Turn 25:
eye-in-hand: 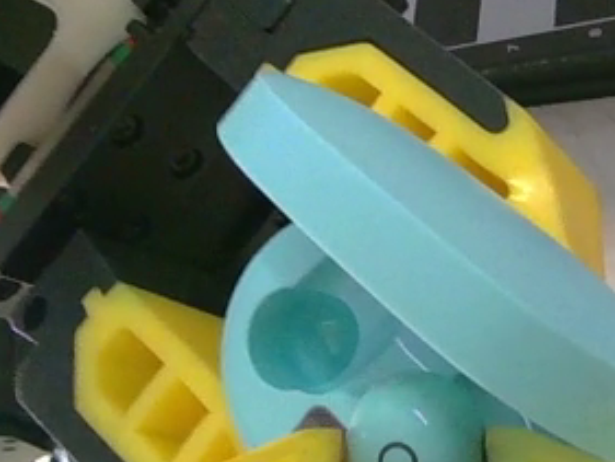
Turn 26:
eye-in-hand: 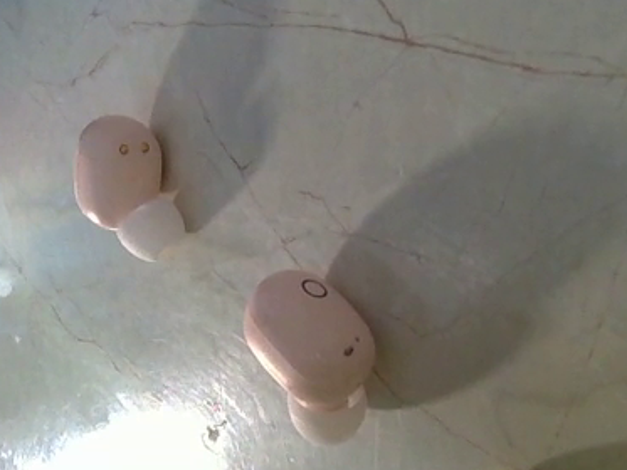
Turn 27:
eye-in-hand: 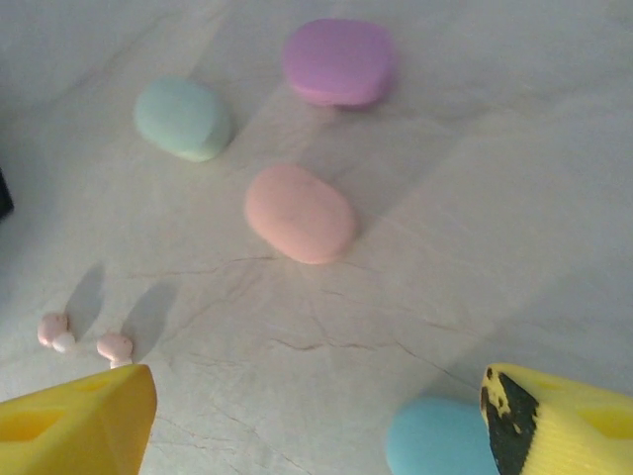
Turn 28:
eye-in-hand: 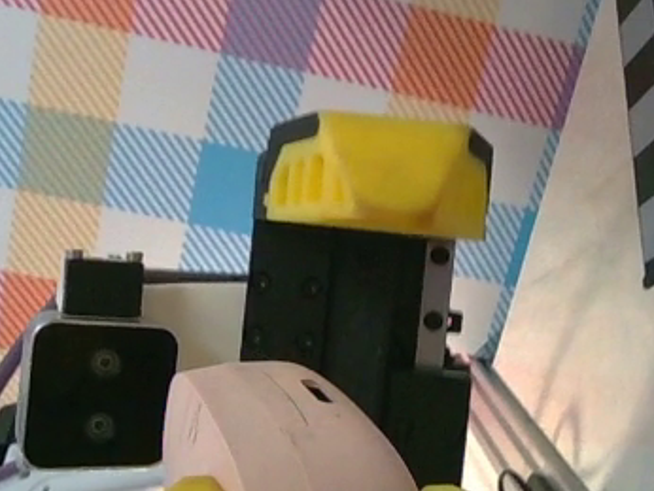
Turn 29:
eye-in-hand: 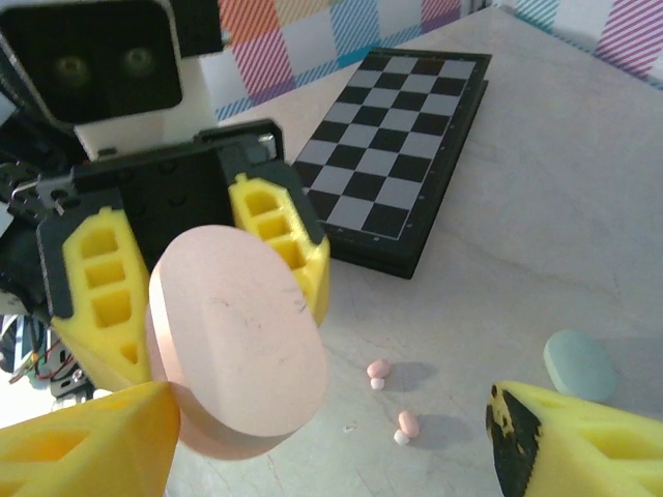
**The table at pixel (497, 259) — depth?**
41.8 centimeters

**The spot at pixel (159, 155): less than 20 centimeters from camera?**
yes

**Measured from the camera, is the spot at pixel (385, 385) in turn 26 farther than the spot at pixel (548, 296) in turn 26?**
yes

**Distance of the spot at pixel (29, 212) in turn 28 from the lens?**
74.8 centimeters

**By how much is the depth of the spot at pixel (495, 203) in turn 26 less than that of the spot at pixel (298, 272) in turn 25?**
4.2 centimeters

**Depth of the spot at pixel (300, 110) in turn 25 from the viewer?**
8.6 centimeters

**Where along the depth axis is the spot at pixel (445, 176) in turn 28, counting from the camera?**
14.8 centimeters

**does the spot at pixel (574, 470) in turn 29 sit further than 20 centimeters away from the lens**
no

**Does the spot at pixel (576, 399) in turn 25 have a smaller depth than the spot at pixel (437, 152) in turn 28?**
yes

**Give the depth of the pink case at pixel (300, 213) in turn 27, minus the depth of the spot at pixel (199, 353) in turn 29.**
10.0 centimeters

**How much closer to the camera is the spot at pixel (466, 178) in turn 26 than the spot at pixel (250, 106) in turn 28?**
66.1 centimeters

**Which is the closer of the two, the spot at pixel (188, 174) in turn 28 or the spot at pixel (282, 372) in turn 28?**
the spot at pixel (282, 372) in turn 28

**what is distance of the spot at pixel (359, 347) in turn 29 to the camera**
39.0 centimeters

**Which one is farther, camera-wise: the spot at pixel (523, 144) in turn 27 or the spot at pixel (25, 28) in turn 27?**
the spot at pixel (25, 28) in turn 27

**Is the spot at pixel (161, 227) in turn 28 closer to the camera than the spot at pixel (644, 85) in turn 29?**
no

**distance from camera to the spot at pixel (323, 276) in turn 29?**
13.5 centimeters

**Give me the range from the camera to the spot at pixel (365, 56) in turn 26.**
8.9 centimeters

